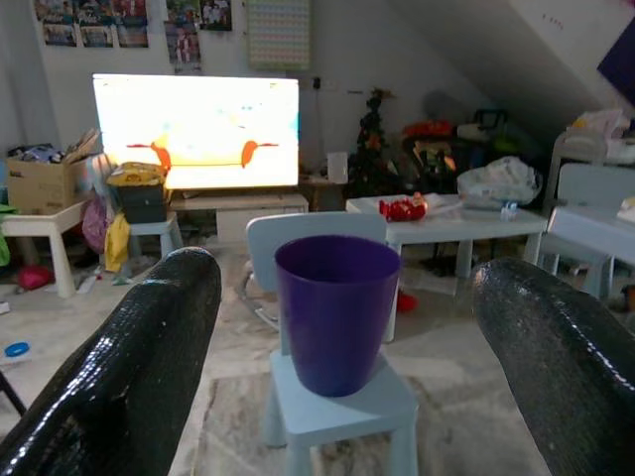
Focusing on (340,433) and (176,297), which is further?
(340,433)

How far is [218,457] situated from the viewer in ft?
3.516

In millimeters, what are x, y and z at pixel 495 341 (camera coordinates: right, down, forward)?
(40, 24, 90)

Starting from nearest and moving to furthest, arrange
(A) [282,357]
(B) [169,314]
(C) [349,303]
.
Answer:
1. (B) [169,314]
2. (C) [349,303]
3. (A) [282,357]

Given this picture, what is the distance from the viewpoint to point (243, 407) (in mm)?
1247

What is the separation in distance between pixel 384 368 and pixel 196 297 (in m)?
0.974

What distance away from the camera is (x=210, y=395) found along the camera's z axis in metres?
1.297

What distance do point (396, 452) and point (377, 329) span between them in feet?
1.020

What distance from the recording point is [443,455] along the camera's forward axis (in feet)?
3.578

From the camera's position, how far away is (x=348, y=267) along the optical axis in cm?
100.0

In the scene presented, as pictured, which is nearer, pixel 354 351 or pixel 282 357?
pixel 354 351

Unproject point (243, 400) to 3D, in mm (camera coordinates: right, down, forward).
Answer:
(-243, 527, 1275)

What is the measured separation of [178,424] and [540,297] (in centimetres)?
7.8

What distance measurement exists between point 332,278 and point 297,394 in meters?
0.285

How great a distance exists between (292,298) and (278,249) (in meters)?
0.125

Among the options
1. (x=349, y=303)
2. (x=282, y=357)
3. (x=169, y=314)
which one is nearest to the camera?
(x=169, y=314)

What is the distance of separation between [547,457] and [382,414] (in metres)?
0.864

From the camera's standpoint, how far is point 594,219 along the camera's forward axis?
0.644 meters

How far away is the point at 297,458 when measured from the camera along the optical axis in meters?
0.834

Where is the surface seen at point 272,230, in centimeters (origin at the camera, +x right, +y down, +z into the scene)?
(-11.6, -1.0, 98.2)

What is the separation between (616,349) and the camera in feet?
0.206

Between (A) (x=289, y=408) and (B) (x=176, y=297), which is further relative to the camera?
(A) (x=289, y=408)

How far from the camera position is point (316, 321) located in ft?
2.700
